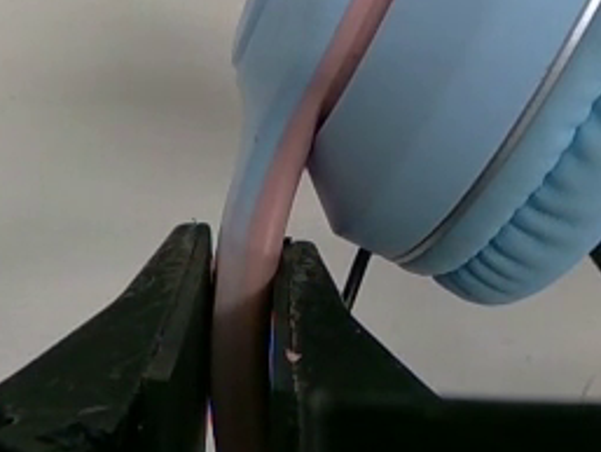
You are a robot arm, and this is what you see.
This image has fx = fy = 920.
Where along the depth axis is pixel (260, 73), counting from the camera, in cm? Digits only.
11.6

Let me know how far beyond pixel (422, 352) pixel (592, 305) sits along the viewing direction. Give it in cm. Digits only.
9.6

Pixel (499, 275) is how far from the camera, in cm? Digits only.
11.9

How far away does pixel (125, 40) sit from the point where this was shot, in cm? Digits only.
43.3

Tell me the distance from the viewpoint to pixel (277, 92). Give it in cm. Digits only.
11.2

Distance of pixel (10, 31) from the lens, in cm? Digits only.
39.9

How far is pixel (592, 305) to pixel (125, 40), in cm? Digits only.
38.6

